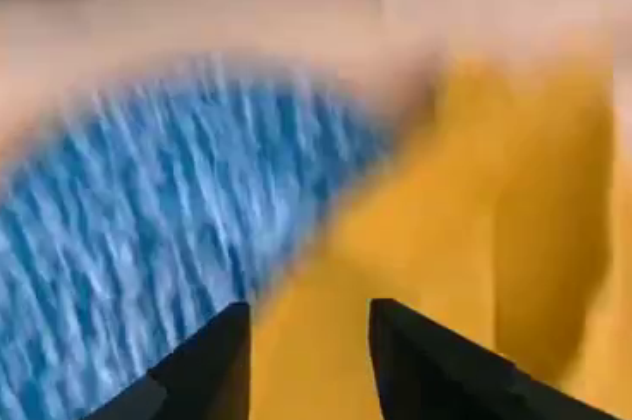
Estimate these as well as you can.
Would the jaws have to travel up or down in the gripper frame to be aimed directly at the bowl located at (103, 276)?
Down.

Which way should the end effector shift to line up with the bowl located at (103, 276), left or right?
Left.

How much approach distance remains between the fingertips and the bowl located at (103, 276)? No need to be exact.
0.11m.

